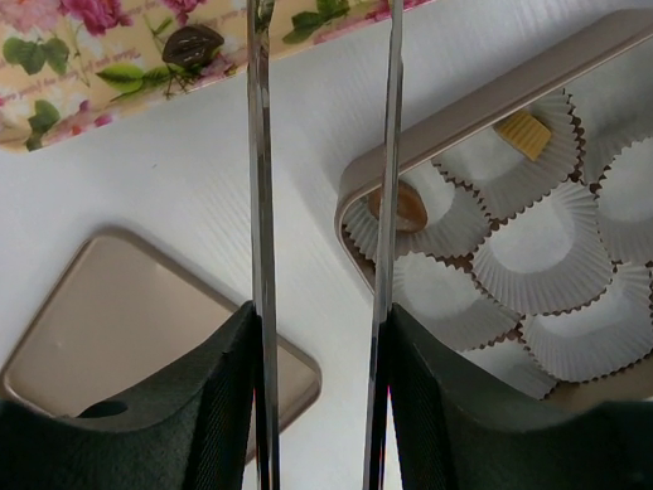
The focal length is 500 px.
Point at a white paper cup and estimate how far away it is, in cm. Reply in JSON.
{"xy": [581, 344], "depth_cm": 30.9}
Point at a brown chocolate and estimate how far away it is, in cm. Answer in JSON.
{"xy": [411, 212], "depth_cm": 27.1}
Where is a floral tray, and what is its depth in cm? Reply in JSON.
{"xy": [47, 38], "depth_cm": 25.7}
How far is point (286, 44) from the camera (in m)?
0.24
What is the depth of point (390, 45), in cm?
24.8
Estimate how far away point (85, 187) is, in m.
0.30
